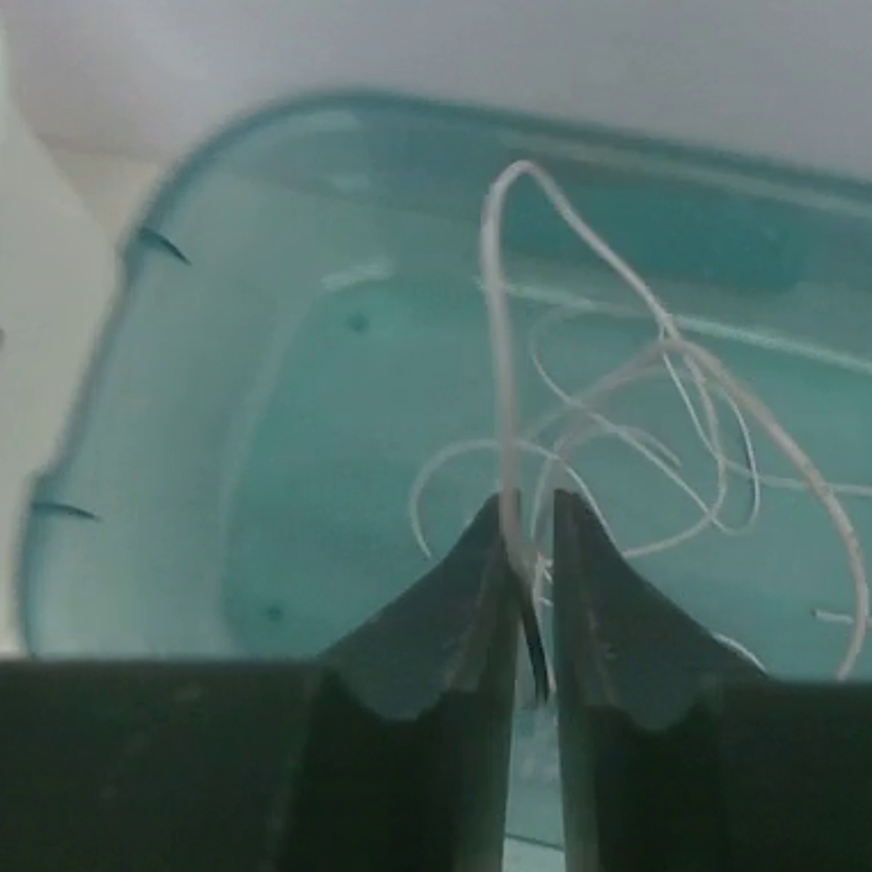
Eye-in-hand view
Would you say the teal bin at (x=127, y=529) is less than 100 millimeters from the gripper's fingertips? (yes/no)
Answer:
No
